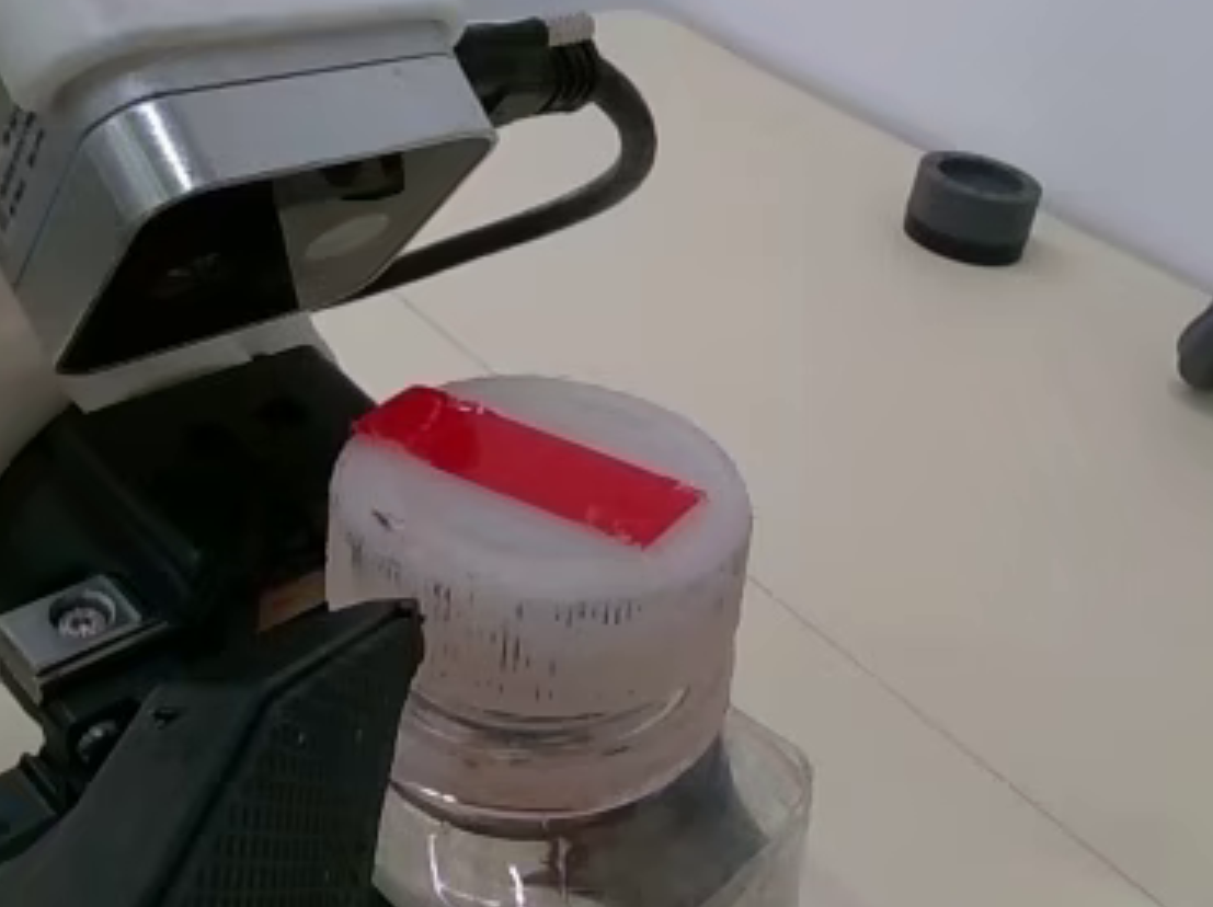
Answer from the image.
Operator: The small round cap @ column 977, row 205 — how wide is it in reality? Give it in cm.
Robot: 6
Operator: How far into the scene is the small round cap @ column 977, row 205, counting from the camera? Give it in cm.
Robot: 64
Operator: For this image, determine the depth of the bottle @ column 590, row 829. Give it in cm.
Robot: 12
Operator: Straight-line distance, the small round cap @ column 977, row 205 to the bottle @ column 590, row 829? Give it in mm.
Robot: 568
